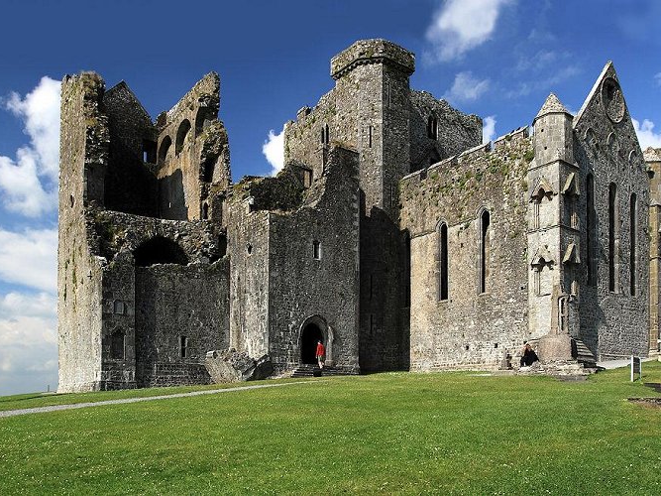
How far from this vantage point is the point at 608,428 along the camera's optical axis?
17986mm

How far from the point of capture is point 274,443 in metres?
16.9

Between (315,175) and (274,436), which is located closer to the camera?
(274,436)

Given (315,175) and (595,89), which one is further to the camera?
(315,175)

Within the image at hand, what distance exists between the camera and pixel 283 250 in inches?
1482

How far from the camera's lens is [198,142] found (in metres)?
45.1

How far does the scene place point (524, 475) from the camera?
1435 centimetres

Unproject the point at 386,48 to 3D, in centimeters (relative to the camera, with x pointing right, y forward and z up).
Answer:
(302, 4405, 1069)

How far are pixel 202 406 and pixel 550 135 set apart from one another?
19.5 m

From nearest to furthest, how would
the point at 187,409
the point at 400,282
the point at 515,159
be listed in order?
the point at 187,409, the point at 515,159, the point at 400,282

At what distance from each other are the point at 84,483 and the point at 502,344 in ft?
79.7

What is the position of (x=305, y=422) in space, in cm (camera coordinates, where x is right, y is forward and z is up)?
(-58, 1926, -407)

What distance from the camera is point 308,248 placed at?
3856 centimetres

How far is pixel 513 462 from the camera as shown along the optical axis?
49.7ft

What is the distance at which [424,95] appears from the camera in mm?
47812

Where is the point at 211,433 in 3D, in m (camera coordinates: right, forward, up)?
(-2.62, 18.13, -4.07)

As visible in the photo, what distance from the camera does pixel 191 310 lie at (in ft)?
128

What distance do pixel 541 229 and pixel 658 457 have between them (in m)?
19.2

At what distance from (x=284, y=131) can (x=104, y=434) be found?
35.5m

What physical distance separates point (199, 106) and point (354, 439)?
3184 cm

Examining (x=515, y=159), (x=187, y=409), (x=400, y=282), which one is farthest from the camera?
(x=400, y=282)

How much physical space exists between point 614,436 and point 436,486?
17.3 feet
